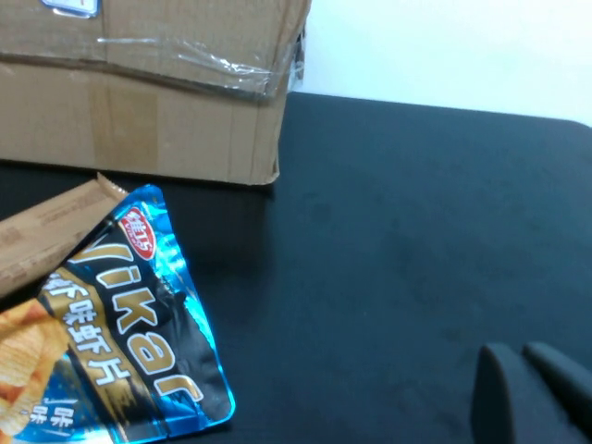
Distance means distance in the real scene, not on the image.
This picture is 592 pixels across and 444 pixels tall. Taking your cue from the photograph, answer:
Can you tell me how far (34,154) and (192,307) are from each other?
0.717 feet

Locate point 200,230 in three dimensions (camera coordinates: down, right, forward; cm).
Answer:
(-0.3, -7.5, 44.4)

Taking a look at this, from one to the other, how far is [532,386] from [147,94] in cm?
38.6

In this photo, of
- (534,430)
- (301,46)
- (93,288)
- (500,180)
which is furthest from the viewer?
(500,180)

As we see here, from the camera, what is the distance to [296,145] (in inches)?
21.90

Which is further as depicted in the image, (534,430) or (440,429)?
(440,429)

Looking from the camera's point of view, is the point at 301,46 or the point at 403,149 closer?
the point at 301,46

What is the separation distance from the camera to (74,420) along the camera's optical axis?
30.7cm

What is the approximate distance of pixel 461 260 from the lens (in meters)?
0.47

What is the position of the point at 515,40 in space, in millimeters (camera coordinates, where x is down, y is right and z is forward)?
(-214, 244, 625)

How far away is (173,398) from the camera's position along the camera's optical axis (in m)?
0.32

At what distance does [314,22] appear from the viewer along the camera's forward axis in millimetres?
597

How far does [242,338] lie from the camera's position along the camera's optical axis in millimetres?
377

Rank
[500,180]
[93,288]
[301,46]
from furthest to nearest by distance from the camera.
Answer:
[500,180] → [301,46] → [93,288]

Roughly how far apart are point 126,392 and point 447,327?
0.757 feet

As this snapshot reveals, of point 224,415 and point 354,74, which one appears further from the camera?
point 354,74

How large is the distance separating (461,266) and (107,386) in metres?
0.29

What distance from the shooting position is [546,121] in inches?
27.11

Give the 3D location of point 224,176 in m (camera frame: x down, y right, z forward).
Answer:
(-0.050, -0.061, 0.486)

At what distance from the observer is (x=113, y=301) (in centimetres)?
32.7

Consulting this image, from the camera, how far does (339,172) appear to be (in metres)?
0.54

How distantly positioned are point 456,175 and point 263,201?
21.0 cm

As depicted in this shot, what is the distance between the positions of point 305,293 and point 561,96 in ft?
1.49
